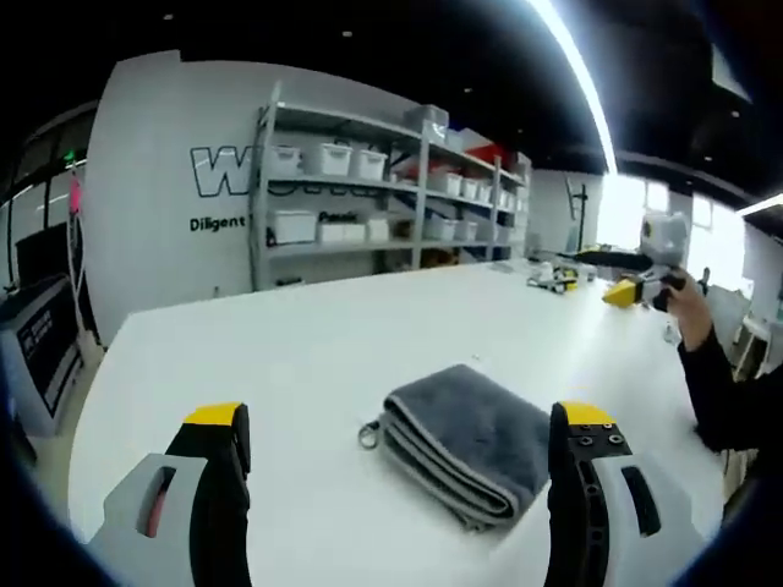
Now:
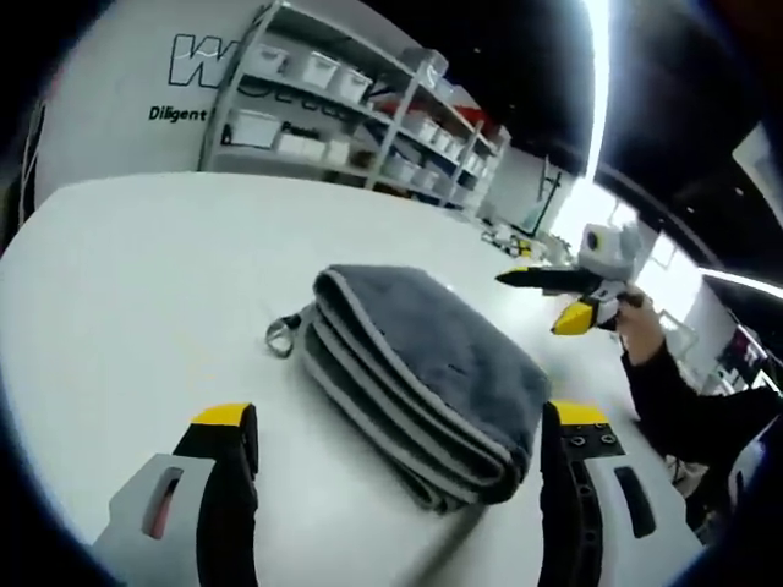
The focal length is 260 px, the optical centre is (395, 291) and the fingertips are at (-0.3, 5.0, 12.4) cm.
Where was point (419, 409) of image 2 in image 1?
[455, 473]
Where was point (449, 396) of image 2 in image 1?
[473, 462]
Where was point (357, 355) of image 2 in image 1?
[416, 444]
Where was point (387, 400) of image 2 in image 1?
[439, 470]
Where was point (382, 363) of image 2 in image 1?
[430, 448]
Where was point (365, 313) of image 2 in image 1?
[416, 421]
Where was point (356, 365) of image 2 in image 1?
[416, 450]
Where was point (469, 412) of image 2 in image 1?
[488, 470]
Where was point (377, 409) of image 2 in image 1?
[432, 475]
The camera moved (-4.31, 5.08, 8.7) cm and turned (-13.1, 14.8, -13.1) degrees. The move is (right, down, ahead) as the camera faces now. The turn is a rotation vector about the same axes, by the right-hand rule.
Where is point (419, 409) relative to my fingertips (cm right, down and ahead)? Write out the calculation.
In image 1: (455, 473)
Lens distortion: too large to triangulate
Estimated depth ≈ 12.4 cm
Right of the camera ≈ 1.2 cm
Down from the camera ≈ 6.0 cm
From the fingertips = (right, down, depth) - fingertips = (1.2, 6.0, 12.4) - (-0.3, 5.0, 12.4) = (1.5, 1.0, 0.0) cm
If I closed now, would that point be between the fingertips? maybe
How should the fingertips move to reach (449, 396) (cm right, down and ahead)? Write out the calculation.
In image 1: (473, 462)
Lens distortion: too large to triangulate
Estimated depth ≈ 13.7 cm
Right of the camera ≈ 3.1 cm
Down from the camera ≈ 6.0 cm
From the fingertips = (right, down, depth) - fingertips = (3.1, 6.0, 13.7) - (-0.3, 5.0, 12.4) = (3.4, 1.0, 1.3) cm
If I closed now, would that point be between the fingertips? maybe
